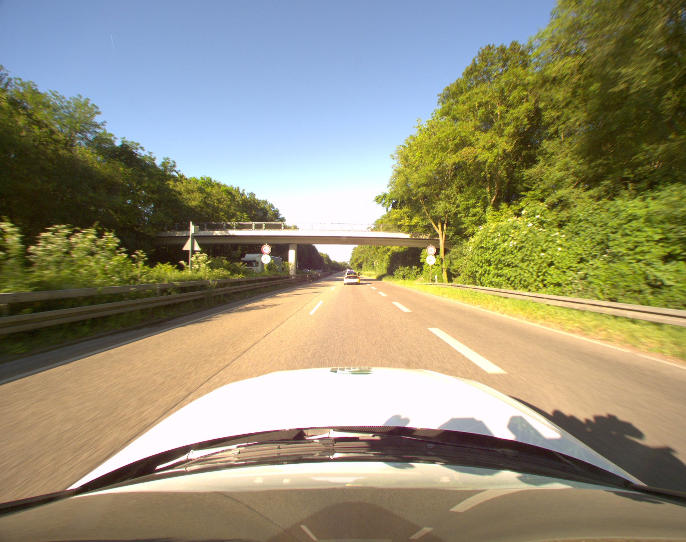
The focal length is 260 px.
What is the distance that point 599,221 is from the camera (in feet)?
35.0

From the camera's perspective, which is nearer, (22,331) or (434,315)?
(22,331)

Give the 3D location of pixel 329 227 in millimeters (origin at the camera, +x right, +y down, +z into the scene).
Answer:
(-2287, -5040, 31166)

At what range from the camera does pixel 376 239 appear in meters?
32.5

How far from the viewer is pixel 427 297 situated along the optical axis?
572 inches

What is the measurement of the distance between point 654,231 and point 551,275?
12.8 feet

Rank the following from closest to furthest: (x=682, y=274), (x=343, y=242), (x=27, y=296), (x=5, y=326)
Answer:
(x=5, y=326), (x=27, y=296), (x=682, y=274), (x=343, y=242)

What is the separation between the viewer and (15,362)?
4.49 meters

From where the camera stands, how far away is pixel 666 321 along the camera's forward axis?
4978 millimetres

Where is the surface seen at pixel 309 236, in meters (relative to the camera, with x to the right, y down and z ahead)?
(-4.66, -3.99, 31.31)

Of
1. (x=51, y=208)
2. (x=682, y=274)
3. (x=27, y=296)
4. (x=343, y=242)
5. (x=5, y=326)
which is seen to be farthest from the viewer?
(x=343, y=242)

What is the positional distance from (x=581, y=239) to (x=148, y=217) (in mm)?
34989

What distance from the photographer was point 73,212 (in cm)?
2406

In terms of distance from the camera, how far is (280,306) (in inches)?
458

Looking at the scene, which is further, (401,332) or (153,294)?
(153,294)

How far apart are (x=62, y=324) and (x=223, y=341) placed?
3492mm

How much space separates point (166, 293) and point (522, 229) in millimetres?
15738

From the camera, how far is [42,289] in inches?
216

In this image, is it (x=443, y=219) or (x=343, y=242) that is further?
(x=343, y=242)

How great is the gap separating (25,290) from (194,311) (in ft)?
16.0

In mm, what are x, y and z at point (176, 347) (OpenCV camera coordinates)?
(-3553, 1593, 5310)

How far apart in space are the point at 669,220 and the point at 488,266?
753 centimetres

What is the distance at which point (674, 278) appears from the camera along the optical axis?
23.5ft
